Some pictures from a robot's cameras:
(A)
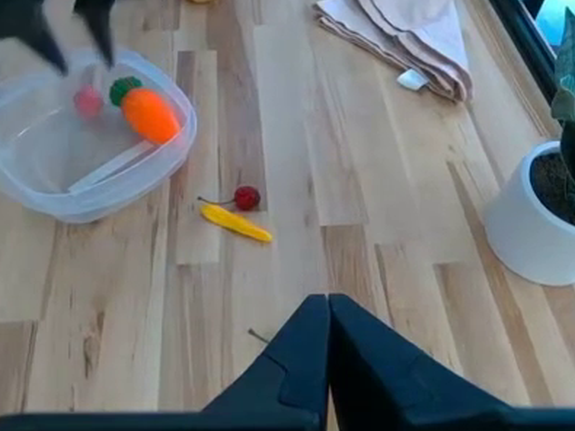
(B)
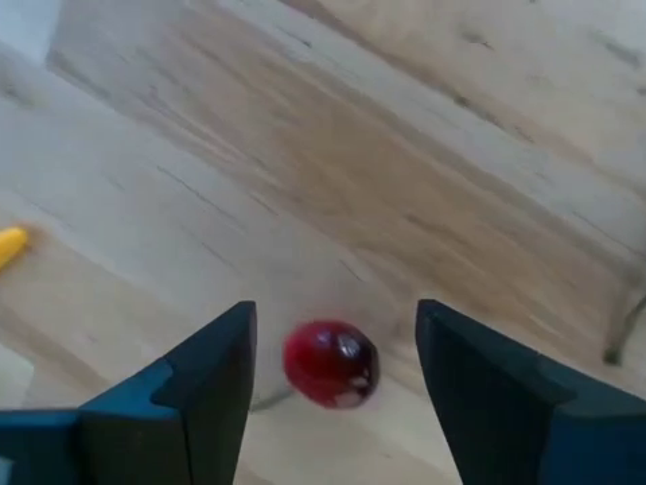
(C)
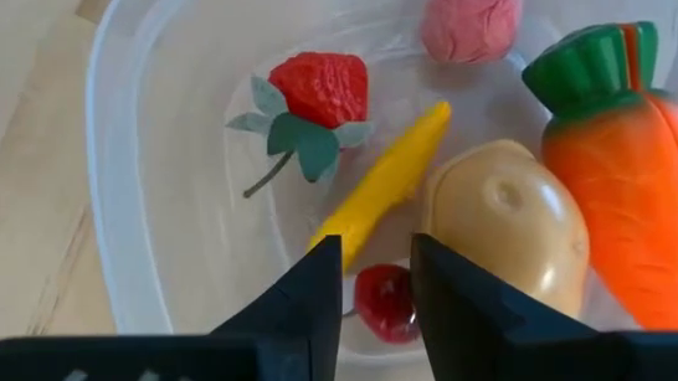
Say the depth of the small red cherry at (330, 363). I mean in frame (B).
10.9 cm.
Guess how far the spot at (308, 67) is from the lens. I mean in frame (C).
12.0 cm.
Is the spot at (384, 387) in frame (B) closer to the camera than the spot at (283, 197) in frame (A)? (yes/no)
Yes.
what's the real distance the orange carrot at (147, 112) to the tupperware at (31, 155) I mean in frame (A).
11.8 cm.
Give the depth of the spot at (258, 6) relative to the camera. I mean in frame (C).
13.8 cm.
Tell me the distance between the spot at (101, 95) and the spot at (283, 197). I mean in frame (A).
22.0 cm.
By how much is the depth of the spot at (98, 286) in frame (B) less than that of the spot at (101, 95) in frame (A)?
36.1 cm.
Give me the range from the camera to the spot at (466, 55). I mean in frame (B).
9.6 cm.
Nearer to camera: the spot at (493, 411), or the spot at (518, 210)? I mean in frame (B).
The spot at (493, 411).
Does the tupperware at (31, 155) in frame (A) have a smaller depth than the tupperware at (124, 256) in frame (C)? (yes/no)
No.
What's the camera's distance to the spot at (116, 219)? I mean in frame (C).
13.7 cm.
